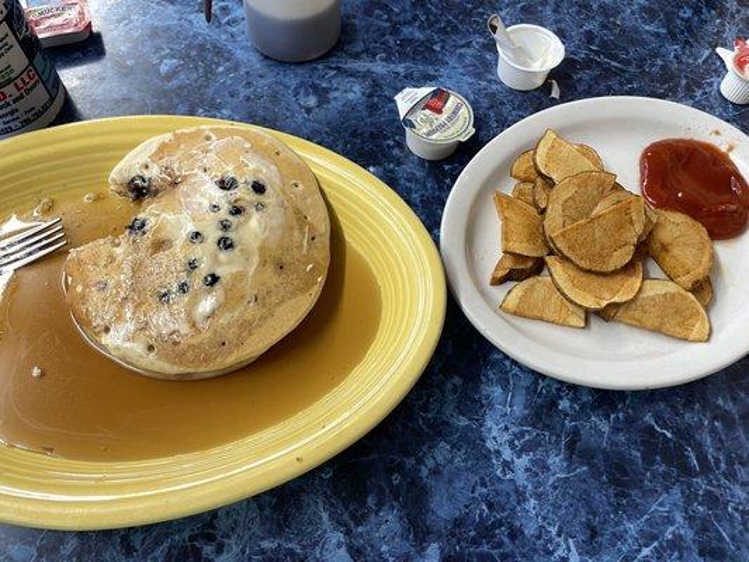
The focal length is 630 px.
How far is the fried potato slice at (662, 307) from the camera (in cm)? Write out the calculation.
Edges: (618, 308), (710, 334)
True size ≈ 4.7 cm
Apparent size = √((710 - 618)² + (334 - 308)²) = 96 px
Distance = focal length · true size / apparent size = 630 · 4.7 / 96 = 30.8 cm
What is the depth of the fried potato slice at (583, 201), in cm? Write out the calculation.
Edges: (543, 220), (615, 177)
True size ≈ 4.4 cm
Apparent size = √((615 - 543)² + (220 - 177)²) = 84 px
Distance = focal length · true size / apparent size = 630 · 4.4 / 84 = 33.0 cm
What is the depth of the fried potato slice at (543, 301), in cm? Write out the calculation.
Edges: (502, 301), (586, 318)
True size ≈ 4.3 cm
Apparent size = √((586 - 502)² + (318 - 301)²) = 86 px
Distance = focal length · true size / apparent size = 630 · 4.3 / 86 = 31.5 cm
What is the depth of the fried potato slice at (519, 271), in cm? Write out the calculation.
Edges: (491, 274), (543, 264)
True size ≈ 2.7 cm
Apparent size = √((543 - 491)² + (274 - 264)²) = 53 px
Distance = focal length · true size / apparent size = 630 · 2.7 / 53 = 32.1 cm
